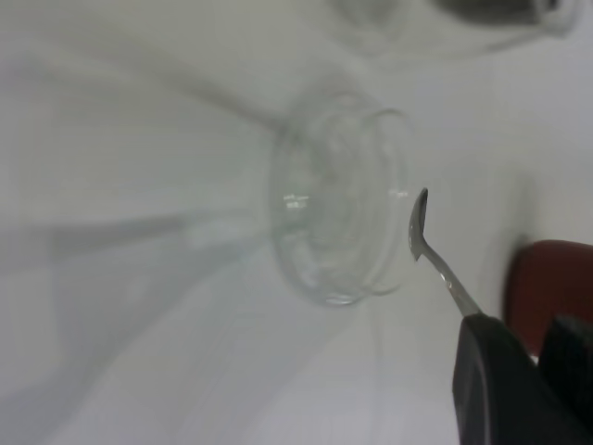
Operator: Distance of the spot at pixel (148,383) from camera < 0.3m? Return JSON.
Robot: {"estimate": true}
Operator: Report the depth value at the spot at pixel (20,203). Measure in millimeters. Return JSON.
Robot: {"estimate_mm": 134}
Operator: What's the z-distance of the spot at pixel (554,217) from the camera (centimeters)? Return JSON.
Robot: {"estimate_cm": 52.0}
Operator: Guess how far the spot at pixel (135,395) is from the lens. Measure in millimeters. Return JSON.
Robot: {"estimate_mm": 167}
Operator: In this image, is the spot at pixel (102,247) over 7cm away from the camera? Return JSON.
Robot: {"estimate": true}
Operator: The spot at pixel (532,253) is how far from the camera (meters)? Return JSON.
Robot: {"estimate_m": 0.432}
